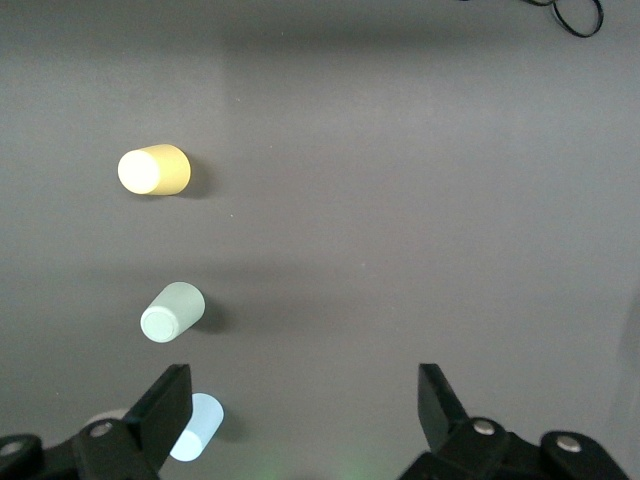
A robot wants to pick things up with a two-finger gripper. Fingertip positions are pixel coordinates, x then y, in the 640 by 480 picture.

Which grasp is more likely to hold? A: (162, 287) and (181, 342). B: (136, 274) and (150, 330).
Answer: A

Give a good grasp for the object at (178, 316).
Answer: [[142, 306], [194, 330]]

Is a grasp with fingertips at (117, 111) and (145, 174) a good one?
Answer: No

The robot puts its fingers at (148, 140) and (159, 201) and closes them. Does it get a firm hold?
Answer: Yes

